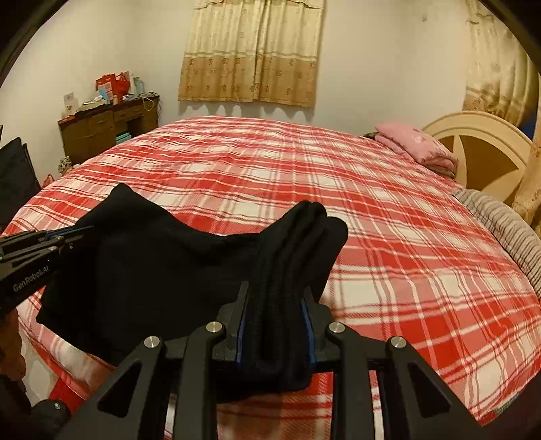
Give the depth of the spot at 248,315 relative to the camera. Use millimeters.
The spot at 248,315 sits about 87 mm away.
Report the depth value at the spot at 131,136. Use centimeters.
About 176.2 cm.
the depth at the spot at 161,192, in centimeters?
I'd estimate 38.0 cm.
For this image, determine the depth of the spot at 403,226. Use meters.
It's roughly 0.380 m from the lens.
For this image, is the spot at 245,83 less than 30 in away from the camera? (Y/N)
N
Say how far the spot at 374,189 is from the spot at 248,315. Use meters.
Around 0.533 m.
